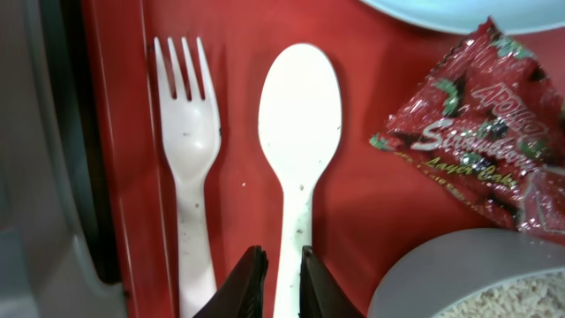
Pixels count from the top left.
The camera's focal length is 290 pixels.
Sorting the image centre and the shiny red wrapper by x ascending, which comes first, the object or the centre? the centre
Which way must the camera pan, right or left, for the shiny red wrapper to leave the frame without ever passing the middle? left
